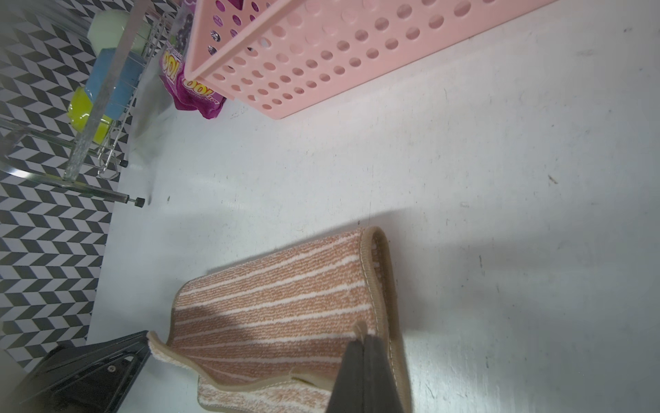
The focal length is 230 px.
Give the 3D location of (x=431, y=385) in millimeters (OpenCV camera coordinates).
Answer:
(52, 89, 126)

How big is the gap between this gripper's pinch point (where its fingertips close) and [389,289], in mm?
57

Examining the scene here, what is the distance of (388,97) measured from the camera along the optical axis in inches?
6.66

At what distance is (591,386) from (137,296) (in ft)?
1.608

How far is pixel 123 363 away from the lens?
0.213 metres

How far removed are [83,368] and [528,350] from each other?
0.317m

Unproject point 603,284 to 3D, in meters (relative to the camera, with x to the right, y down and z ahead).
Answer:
(0.113, 0.029, 0.098)

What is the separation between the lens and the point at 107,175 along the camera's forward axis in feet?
1.796

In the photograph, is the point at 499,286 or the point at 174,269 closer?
the point at 499,286

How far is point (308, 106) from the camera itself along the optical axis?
0.213 meters

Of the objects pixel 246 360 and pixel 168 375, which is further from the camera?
pixel 168 375

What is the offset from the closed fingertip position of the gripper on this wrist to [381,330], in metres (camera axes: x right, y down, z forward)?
(0.019, 0.010, 0.033)

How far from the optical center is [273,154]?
23.2cm

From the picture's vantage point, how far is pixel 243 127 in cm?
27.0

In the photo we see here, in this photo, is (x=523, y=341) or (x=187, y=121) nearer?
(x=523, y=341)

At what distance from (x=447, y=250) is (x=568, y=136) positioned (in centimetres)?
7.7

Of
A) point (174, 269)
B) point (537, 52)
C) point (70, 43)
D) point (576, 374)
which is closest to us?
point (576, 374)

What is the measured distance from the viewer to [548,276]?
0.108 m

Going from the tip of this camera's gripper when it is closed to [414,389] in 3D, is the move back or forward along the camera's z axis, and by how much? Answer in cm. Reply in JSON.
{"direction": "forward", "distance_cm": 3.5}

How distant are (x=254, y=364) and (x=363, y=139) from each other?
0.183m

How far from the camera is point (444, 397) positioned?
0.400 feet

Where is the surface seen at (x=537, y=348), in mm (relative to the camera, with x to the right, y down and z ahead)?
(92, 58, 106)

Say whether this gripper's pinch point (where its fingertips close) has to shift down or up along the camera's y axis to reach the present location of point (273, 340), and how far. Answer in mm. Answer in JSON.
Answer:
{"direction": "down", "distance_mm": 42}

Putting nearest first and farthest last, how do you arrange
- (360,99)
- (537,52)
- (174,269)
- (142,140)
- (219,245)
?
1. (537,52)
2. (360,99)
3. (219,245)
4. (174,269)
5. (142,140)

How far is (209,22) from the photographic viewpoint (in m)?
0.201

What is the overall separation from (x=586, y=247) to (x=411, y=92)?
0.124m

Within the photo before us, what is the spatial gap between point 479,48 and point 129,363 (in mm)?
368
